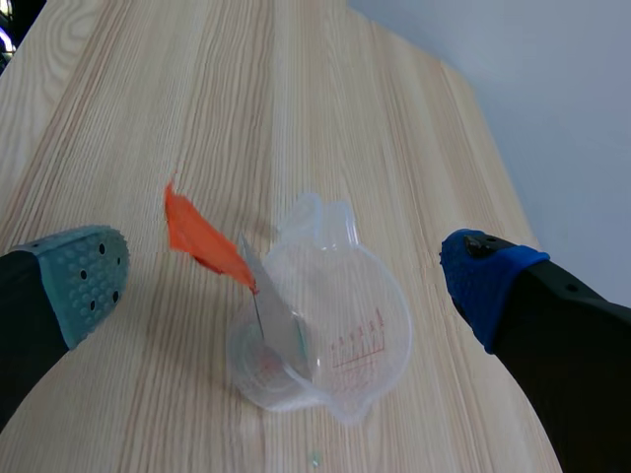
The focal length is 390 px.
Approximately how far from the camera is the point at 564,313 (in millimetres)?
71

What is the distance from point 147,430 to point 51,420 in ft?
0.150

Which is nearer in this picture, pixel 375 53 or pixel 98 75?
pixel 98 75

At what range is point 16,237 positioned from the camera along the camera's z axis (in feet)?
0.740

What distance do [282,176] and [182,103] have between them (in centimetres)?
11.0

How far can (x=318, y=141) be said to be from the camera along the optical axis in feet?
1.354

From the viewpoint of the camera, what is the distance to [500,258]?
88 mm

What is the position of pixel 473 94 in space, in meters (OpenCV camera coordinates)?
(0.283, -0.262, 0.713)

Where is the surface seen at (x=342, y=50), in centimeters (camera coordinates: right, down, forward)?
(3.0, -26.1, 54.3)

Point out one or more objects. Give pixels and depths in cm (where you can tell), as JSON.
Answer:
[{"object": "cup", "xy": [325, 336], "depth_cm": 27.6}, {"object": "thin metal strip", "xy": [275, 319]}]

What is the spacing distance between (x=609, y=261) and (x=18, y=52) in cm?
96.7

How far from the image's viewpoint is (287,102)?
1.375 ft

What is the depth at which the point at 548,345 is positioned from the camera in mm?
75

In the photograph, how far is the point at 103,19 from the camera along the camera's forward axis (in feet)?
1.141

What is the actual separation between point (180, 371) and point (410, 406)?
17.7 centimetres

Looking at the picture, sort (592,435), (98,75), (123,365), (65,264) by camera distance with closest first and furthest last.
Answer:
(592,435), (65,264), (123,365), (98,75)

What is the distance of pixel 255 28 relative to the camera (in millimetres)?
464

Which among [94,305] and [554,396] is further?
[94,305]
